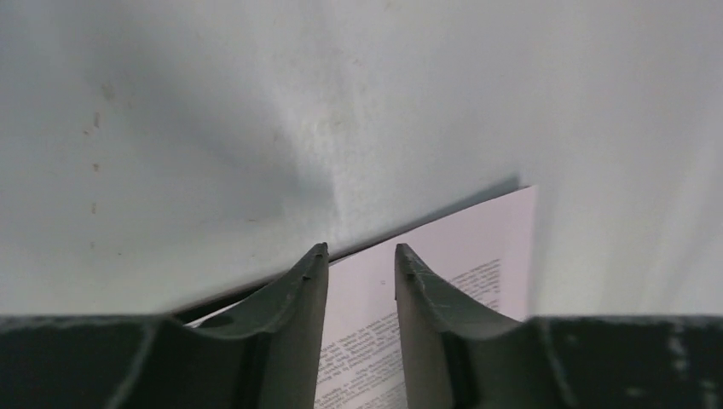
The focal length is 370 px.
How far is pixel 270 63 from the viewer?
13.5 cm

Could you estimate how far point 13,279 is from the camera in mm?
124

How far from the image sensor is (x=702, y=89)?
273 millimetres

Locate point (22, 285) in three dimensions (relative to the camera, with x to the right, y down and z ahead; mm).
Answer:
(-118, 28, 126)

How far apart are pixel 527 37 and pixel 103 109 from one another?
0.187 m

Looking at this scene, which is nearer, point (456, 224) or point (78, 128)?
point (78, 128)

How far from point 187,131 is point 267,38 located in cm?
4.4

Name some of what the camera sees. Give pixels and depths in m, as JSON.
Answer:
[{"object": "files", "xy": [486, 247], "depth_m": 0.226}]

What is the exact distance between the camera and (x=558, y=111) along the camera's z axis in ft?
0.692

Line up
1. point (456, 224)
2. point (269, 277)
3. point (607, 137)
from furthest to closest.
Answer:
point (607, 137), point (456, 224), point (269, 277)

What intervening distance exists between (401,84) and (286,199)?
7.2 centimetres

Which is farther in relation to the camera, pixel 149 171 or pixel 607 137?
pixel 607 137

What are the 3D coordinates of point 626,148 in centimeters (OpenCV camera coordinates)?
(18.5, -4.0, 25.6)

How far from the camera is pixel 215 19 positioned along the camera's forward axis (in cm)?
12.3

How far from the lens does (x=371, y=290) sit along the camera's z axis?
0.197m

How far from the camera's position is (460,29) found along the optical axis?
165 millimetres

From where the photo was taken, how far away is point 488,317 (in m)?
0.076

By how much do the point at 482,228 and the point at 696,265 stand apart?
344 millimetres
